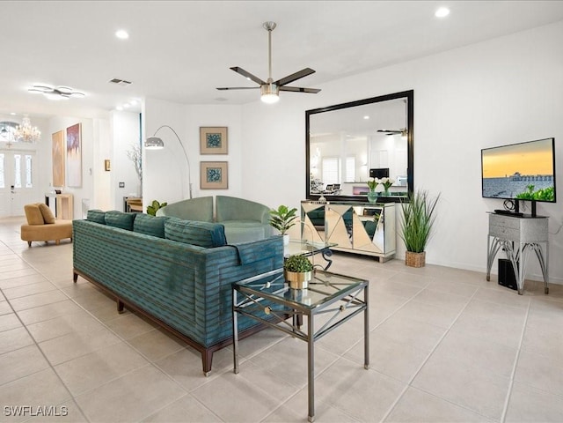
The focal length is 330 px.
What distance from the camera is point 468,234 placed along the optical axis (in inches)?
167

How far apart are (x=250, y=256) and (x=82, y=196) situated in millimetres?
8757

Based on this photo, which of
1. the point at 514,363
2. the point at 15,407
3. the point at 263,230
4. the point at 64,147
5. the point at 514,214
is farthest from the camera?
the point at 64,147

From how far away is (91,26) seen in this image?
11.8ft

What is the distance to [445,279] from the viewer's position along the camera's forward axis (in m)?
3.84

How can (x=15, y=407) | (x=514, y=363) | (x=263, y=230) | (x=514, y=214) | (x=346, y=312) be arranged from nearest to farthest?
1. (x=15, y=407)
2. (x=514, y=363)
3. (x=346, y=312)
4. (x=514, y=214)
5. (x=263, y=230)

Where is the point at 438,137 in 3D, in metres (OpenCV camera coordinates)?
(2.13, -1.01, 4.43)

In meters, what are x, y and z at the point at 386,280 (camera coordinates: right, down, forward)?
(1.24, 0.81, 3.85)

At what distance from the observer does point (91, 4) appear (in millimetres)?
3152

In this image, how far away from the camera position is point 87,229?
3418mm

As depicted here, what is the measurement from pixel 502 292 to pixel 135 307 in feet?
11.7

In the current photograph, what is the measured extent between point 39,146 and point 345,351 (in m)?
12.7

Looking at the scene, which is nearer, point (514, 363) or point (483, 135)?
point (514, 363)

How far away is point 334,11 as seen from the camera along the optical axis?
10.7 feet

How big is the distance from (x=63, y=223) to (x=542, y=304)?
7.55m

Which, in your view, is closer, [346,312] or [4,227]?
[346,312]

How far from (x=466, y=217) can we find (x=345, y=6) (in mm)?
2925

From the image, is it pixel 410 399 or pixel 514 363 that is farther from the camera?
pixel 514 363

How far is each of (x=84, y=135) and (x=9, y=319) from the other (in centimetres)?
744

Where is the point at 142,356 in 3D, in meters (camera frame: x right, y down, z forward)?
(-0.93, 0.96, 2.18)

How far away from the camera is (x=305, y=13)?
330cm

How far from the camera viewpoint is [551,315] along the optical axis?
2789 millimetres

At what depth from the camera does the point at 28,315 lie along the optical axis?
9.42ft
